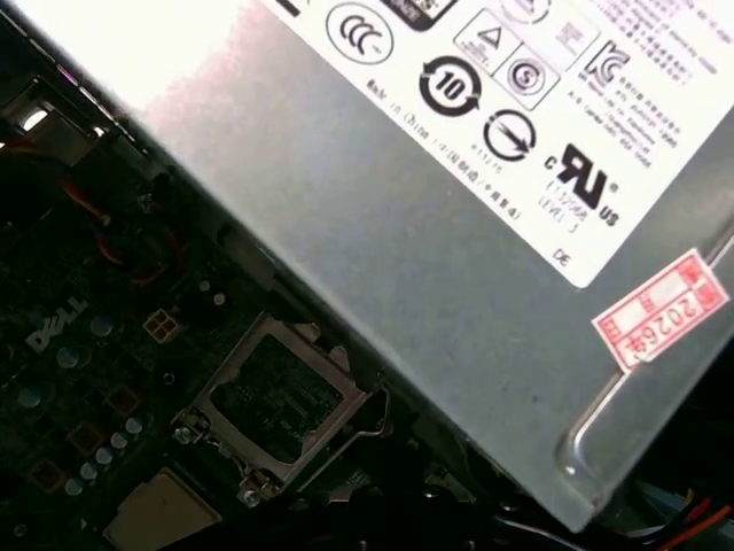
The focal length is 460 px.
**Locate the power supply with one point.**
(x=435, y=230)

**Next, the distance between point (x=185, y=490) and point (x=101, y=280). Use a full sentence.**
Point (x=185, y=490) and point (x=101, y=280) are 8.8cm apart.

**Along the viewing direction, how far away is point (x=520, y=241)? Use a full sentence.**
Relative to the camera, point (x=520, y=241) sits at a depth of 4.8cm.

